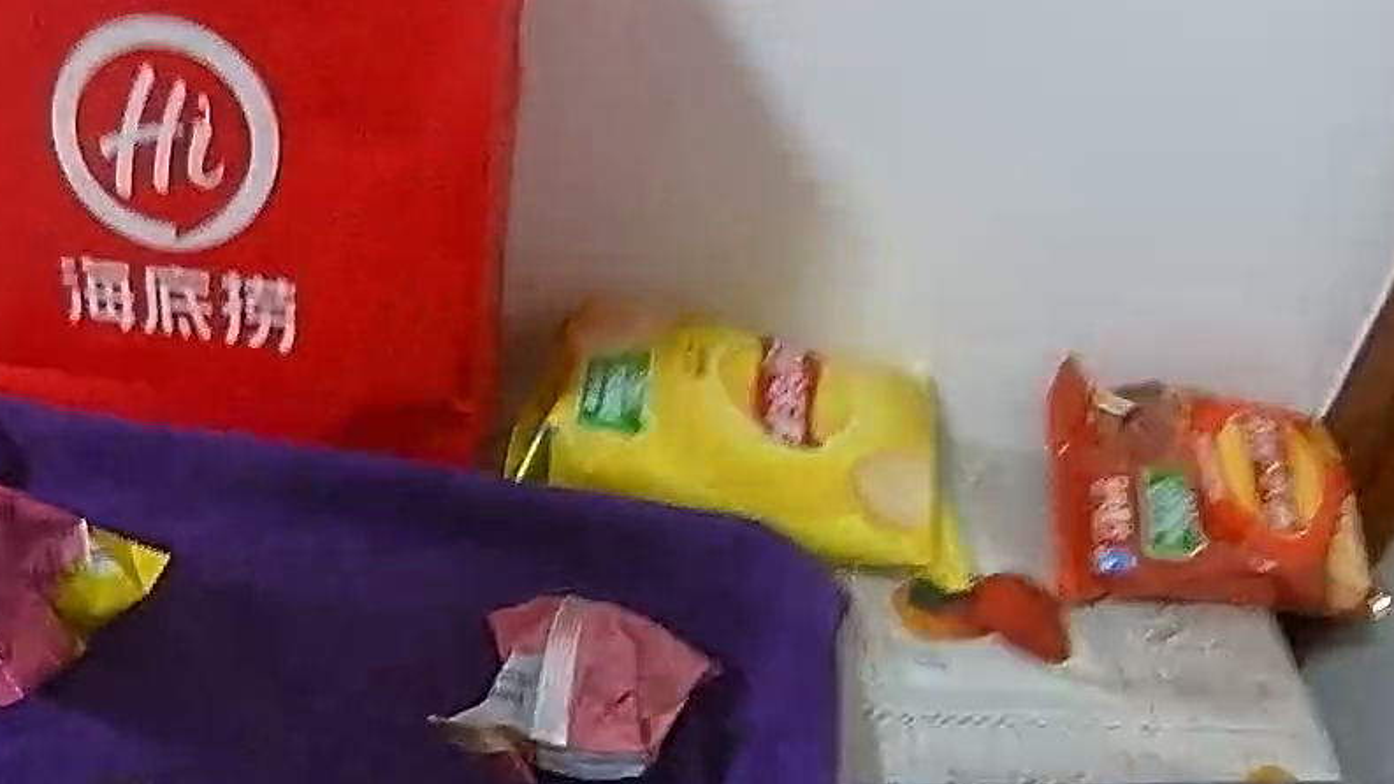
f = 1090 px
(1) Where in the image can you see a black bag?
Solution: I'd need a view that shows the black bag, and this one doesn't.
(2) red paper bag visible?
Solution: yes
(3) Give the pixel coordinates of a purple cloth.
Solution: (326, 714)
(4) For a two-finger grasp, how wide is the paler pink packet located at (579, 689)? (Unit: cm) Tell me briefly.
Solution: It measures about 5.6 centimeters.
